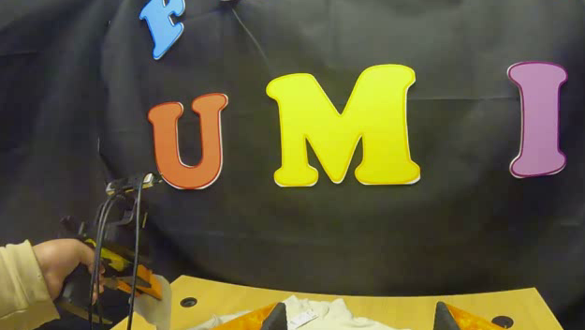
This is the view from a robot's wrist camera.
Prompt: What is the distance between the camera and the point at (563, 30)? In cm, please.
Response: Maybe 46.3cm.

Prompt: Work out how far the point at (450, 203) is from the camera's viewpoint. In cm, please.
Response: The point at (450, 203) sits about 64.6cm away.

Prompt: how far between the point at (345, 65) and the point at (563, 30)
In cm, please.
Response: About 61.7cm, straight-line.

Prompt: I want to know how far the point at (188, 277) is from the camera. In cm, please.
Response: I'd estimate 101.6cm.

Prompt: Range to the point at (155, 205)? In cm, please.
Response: 101.0cm, roughly.

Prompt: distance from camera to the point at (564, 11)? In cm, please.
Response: Looks like 45.1cm.

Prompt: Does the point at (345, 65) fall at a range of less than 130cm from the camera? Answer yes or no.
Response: Yes.

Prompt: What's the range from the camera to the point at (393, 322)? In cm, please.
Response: Roughly 62.9cm.

